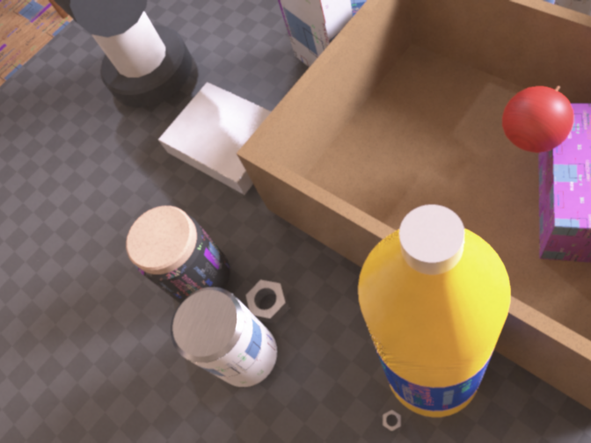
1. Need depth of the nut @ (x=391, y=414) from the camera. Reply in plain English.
About 515 mm from the camera.
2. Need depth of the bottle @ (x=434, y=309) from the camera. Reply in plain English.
About 286 mm from the camera.
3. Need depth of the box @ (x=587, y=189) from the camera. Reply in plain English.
About 494 mm from the camera.
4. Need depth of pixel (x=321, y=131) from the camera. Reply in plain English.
About 635 mm from the camera.
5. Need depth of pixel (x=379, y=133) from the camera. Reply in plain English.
About 661 mm from the camera.
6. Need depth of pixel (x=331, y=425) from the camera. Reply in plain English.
About 529 mm from the camera.
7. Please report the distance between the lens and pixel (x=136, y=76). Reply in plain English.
Close to 744 mm.
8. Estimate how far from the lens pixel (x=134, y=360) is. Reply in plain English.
About 604 mm.
